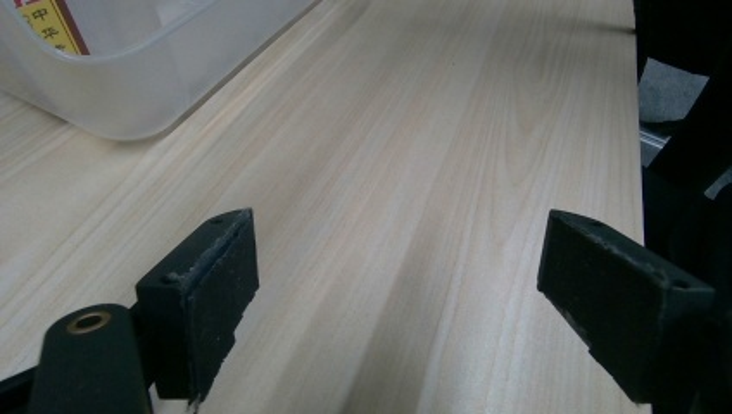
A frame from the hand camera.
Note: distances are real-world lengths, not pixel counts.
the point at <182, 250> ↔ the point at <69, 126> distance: 14.6 centimeters.
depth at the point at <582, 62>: 26.6 centimeters.
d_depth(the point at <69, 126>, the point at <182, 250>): 9.7 centimeters.
